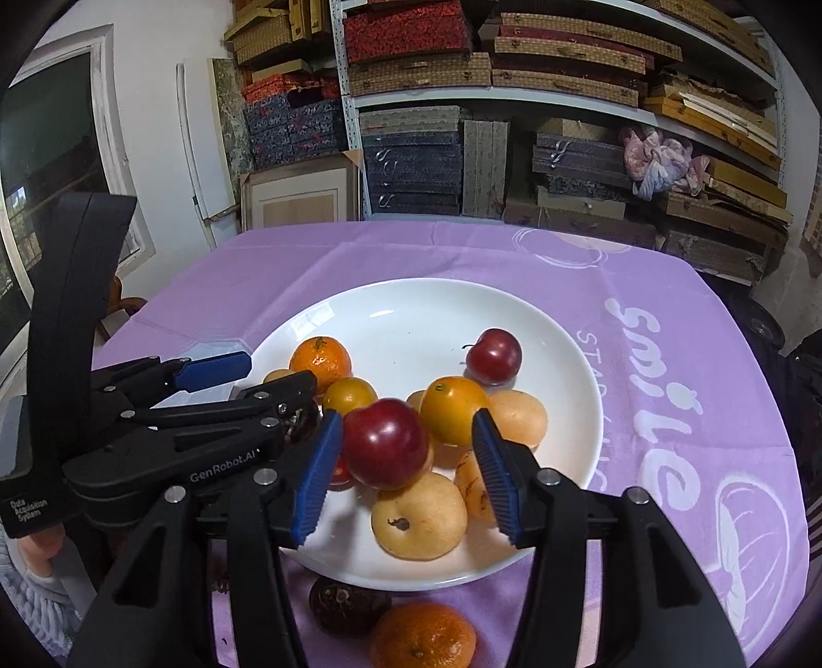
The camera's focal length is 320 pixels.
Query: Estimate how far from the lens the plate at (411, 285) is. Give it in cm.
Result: about 29.3 cm
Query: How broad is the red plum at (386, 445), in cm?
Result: about 4.0 cm
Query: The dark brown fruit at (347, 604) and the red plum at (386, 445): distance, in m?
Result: about 0.086 m
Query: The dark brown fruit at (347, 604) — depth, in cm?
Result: about 10.8 cm
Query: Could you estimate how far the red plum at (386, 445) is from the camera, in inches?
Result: about 4.8 in
